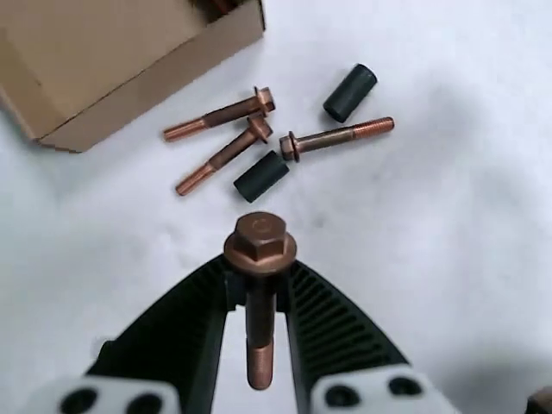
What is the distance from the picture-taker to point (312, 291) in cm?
11.3

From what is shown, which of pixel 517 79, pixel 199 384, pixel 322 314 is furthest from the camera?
pixel 517 79

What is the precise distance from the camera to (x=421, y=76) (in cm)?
25.6

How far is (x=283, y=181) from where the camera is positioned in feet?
0.855

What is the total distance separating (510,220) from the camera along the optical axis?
25.6cm

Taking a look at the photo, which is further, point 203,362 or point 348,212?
point 348,212

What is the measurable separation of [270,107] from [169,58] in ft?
0.215

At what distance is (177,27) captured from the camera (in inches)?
10.19

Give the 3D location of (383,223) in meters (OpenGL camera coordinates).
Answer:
(0.071, -0.011, -0.259)

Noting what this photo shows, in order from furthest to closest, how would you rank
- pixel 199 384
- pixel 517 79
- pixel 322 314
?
pixel 517 79
pixel 322 314
pixel 199 384

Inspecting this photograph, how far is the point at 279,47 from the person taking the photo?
259mm

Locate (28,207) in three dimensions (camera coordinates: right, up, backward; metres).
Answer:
(-0.168, 0.000, -0.267)

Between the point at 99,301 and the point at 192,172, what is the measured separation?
0.358 ft

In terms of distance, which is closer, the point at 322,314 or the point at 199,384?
the point at 199,384

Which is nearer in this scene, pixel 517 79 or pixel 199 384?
pixel 199 384

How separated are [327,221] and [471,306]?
0.359ft

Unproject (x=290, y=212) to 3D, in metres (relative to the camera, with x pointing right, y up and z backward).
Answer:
(0.010, -0.004, -0.261)

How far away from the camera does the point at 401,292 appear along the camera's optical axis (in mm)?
259

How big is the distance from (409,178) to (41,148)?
0.248 metres

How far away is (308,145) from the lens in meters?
0.245

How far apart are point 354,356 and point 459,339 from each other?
205 millimetres

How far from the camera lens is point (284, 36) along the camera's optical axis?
258 millimetres

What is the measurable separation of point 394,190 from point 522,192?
82 millimetres
